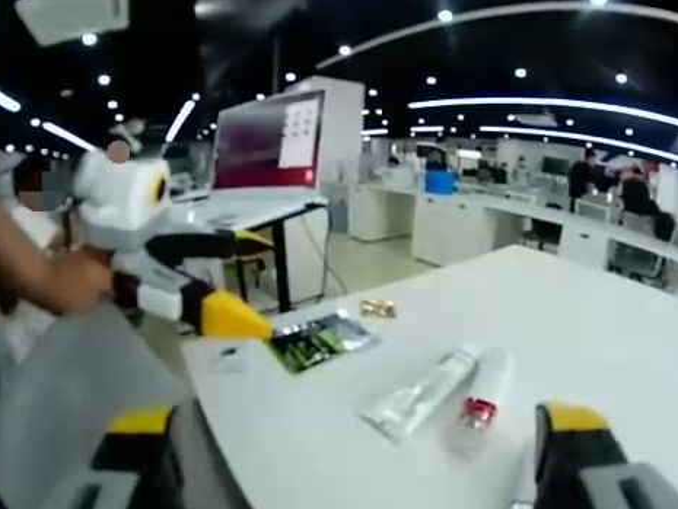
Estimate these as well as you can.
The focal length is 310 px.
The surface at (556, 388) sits 30 cm from the camera.
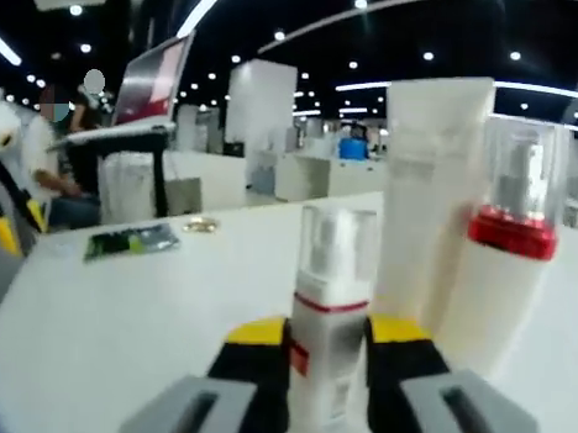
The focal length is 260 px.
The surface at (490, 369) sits 7 cm from the camera.
